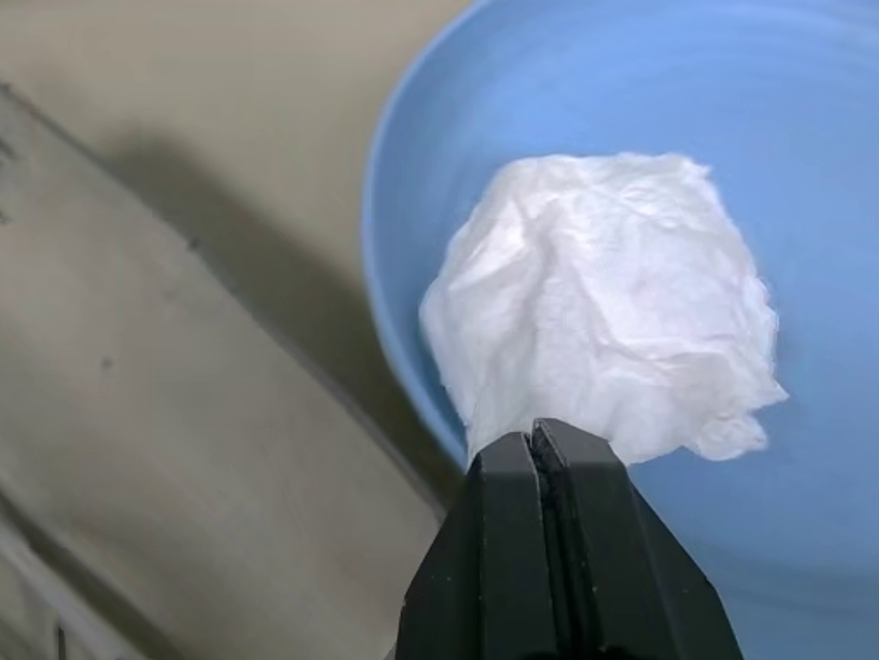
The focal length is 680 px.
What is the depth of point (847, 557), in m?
0.13
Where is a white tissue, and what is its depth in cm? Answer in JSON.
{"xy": [598, 301], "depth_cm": 11.3}
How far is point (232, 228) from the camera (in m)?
0.17
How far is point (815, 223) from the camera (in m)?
0.17
